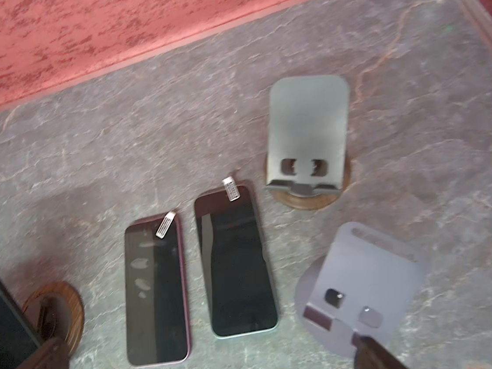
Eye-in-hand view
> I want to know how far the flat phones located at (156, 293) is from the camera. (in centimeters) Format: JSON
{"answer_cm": 32.9}
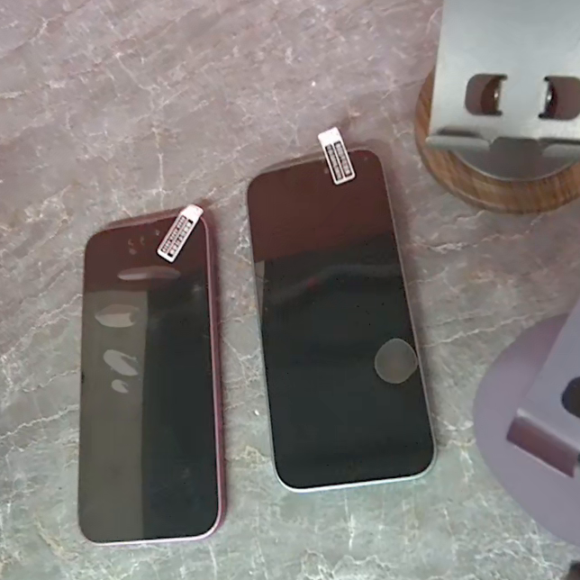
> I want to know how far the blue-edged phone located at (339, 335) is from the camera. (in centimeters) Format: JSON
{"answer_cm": 27.8}
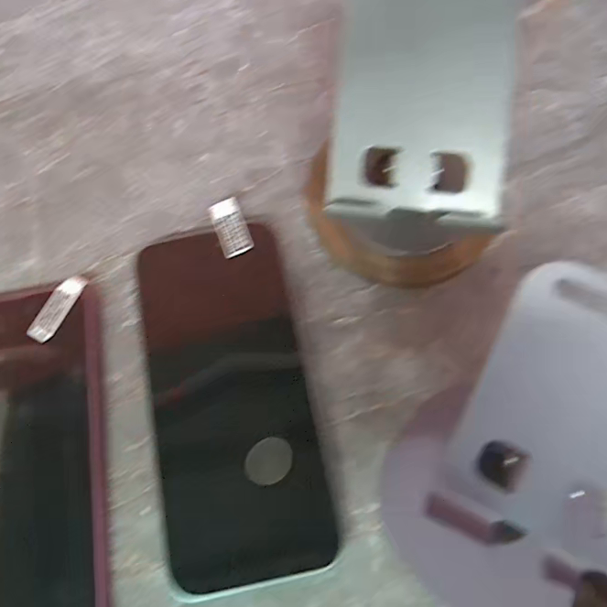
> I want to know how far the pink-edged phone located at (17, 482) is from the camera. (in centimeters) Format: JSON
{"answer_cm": 25.5}
